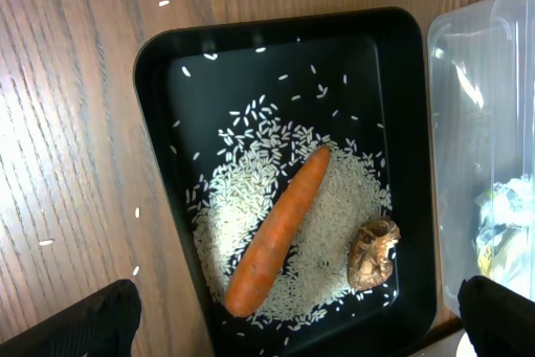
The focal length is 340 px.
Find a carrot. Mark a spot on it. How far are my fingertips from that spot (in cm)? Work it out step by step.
Where the fingertips would meet: at (297, 296), depth ≈ 9.5 cm
Carrot: at (252, 279), depth ≈ 23.0 cm
Ahead = object depth - fingertip depth = 23.0 - 9.5 = 13.5 cm
Right of the fingertips ≈ -3.2 cm
Down from the fingertips ≈ 3.6 cm
Straight-line distance = √(ahead² + right² + down²) = √(13.5² + (-3.2)² + 3.6²) = 14.3 cm
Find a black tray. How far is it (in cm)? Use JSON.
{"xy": [362, 44], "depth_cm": 25.8}
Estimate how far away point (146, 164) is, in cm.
21.5
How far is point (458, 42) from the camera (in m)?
0.291
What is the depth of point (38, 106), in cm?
18.6
